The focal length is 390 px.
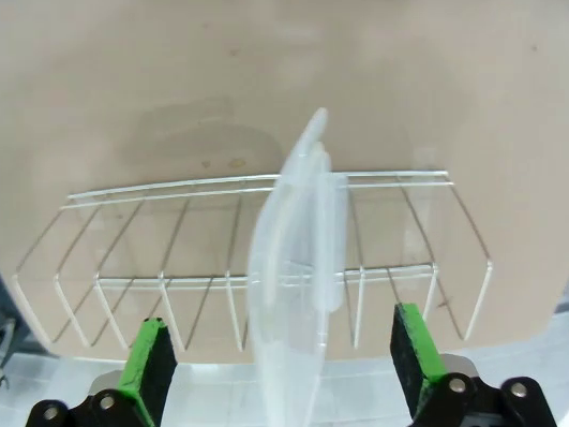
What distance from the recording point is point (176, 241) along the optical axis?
0.30 metres

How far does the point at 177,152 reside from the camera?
27.1cm

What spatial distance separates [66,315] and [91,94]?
9.42 inches

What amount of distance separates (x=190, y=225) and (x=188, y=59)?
12.5 centimetres

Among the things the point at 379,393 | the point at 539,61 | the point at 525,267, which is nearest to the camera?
the point at 539,61

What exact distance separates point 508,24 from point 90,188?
333 mm

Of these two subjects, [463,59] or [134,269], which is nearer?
[463,59]

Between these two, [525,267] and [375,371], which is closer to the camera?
[525,267]

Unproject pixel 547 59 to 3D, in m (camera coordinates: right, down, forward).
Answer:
(0.183, -0.112, 0.216)

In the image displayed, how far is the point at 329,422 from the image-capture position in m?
1.32

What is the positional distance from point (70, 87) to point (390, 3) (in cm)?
23.1

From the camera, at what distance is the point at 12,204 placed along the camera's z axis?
30.0 centimetres

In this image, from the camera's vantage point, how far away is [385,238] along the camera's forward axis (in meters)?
0.29

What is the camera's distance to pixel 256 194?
0.28m

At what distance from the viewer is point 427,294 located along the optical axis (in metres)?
0.31

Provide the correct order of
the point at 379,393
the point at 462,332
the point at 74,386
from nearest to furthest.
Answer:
the point at 462,332, the point at 379,393, the point at 74,386

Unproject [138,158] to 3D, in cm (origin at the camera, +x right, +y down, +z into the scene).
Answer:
(-10.8, -4.2, 27.4)

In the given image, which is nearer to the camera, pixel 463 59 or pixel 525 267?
pixel 463 59

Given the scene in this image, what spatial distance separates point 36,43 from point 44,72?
2.5 centimetres

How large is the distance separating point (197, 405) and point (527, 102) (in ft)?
5.19

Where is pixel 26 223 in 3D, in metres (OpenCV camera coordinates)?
(-0.242, 0.006, 0.309)

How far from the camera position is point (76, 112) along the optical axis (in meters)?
0.26

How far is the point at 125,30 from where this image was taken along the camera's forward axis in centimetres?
23.2
